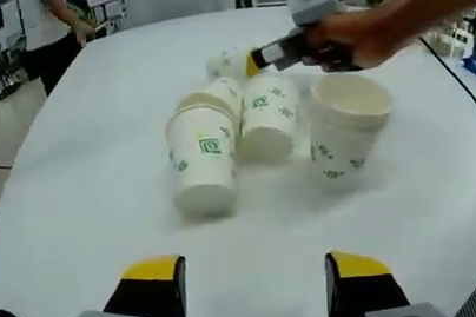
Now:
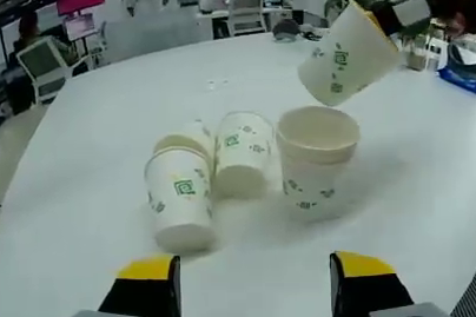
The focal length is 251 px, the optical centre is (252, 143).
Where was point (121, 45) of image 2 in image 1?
[142, 11]
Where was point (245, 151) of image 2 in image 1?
[274, 113]
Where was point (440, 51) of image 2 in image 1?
[466, 40]
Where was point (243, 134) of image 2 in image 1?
[272, 97]
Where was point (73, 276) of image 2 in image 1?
[83, 237]
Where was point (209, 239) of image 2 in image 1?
[231, 202]
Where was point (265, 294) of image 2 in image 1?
[286, 263]
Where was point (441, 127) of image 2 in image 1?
[464, 114]
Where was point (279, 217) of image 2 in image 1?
[304, 184]
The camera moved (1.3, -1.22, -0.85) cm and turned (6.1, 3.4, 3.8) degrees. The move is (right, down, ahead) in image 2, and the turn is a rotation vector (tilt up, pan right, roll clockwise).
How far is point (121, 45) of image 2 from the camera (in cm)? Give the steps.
In image 1: (142, 11)
Lens distortion: too large to triangulate
Estimated depth ≈ 93.6 cm
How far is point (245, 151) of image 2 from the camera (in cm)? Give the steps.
In image 1: (274, 113)
Lens distortion: small
Corrected for the turn = (274, 113) rotated by (-6.1, -3.4, -3.8) degrees = (258, 139)
Disparity in x = 258 - 245 = 13 px
Pixels from centre = 258 - 252 = 6 px
Depth = (focal length * move right - pixels from centre * move ahead) / disparity = (251 * 1.3 - 6 * (-0.85)) / 13 = (326.3 - (-5.1)) / 13 = 331.4 / 13 = 25.5 cm
